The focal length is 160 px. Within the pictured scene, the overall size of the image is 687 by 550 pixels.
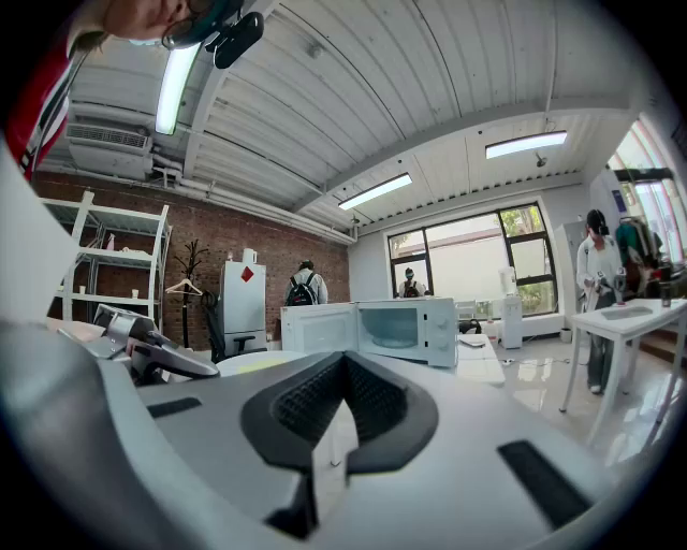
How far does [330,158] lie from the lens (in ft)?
5.73

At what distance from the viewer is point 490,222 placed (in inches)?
90.37

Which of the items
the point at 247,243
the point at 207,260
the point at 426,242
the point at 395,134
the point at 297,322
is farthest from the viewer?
the point at 426,242

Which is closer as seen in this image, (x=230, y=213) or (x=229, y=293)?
(x=229, y=293)

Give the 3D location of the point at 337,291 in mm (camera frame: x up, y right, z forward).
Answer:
(-397, -152, 3585)

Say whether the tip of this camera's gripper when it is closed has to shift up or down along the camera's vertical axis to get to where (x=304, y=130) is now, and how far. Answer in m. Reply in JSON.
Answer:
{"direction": "up", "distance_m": 1.531}

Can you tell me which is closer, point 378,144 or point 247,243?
point 378,144

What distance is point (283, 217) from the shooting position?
2.51 meters

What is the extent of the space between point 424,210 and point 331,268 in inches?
88.88

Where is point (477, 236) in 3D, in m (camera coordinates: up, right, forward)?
(0.680, 2.438, 2.455)

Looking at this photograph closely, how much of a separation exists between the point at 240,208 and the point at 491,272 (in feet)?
13.75

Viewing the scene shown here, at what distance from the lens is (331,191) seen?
2145 millimetres

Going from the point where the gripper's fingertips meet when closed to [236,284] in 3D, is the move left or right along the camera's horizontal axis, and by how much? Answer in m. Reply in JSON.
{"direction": "left", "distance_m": 1.148}

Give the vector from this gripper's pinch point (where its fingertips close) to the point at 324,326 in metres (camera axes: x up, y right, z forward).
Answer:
(-0.133, -0.063, 0.453)

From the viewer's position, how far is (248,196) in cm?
229.7

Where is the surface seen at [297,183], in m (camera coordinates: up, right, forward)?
(1.352, -0.693, 2.184)

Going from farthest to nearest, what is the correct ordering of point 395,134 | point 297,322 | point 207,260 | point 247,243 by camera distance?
point 247,243
point 207,260
point 395,134
point 297,322

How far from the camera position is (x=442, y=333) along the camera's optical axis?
1.462 ft

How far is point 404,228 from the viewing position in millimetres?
3240

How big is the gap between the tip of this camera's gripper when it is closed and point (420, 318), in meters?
0.48

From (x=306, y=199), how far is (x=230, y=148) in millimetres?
1338

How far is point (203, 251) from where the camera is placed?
5.719 ft

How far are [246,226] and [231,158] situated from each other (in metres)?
1.01

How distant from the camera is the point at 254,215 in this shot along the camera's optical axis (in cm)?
235.4

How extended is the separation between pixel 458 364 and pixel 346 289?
133.28 inches

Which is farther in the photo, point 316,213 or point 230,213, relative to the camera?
point 316,213

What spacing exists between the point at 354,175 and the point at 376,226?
1749 millimetres
